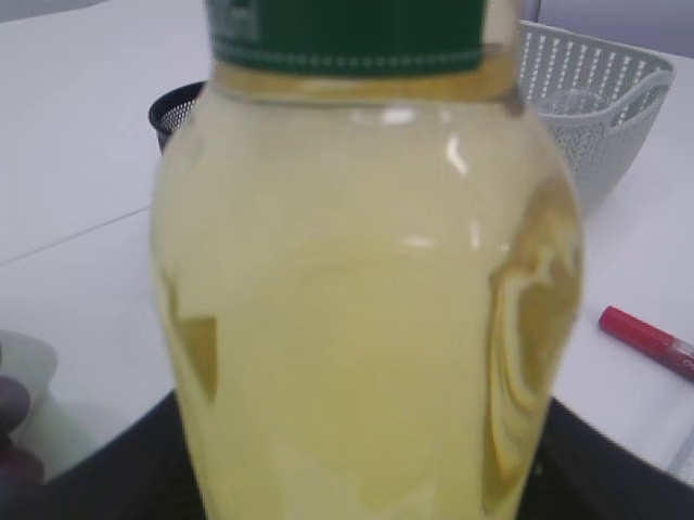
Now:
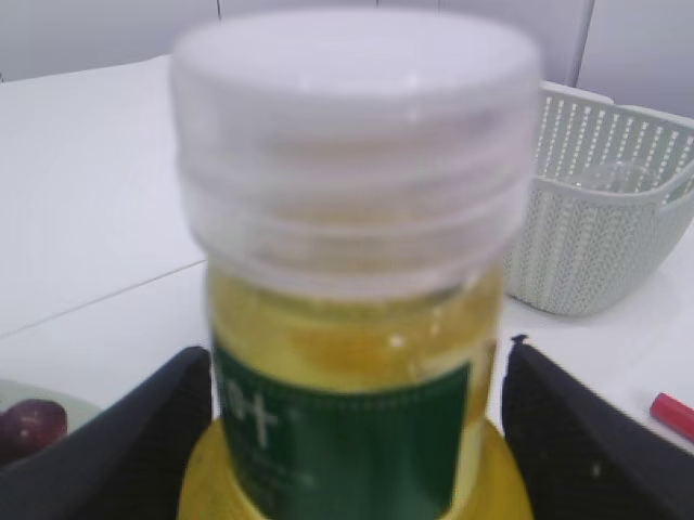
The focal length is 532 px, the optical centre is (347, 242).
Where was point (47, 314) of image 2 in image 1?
out of view
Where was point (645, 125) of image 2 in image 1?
[599, 52]
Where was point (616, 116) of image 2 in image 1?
[572, 44]
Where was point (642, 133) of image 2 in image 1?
[596, 60]
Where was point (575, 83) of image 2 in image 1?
[537, 19]
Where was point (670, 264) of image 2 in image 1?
[623, 190]
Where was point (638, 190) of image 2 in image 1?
[590, 113]
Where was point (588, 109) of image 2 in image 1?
[544, 38]
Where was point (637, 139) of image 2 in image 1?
[591, 66]
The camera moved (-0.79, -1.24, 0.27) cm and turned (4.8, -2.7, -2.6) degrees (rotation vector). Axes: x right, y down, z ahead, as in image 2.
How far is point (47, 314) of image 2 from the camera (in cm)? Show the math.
Same point in image 1: out of view, so can't triangulate
Depth by eye ≈ 33.4 cm
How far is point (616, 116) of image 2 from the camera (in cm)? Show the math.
Same point in image 1: (572, 44)
Lens distortion: small
Corrected for the turn = (572, 44) rotated by (-4.8, 2.7, 2.6) degrees = (604, 100)
Parallax in y = 100 − 116 = -16 px
Pixels from centre = 100 − 242 = -142 px
Depth = (focal length × move down − pixels from centre × move ahead) ÷ parallax = (532 × (-1.24) − (-142) × 0.27) ÷ (-16) = (-659.68 − (-38.34)) ÷ (-16) = -621.34 ÷ (-16) = 38.8 cm
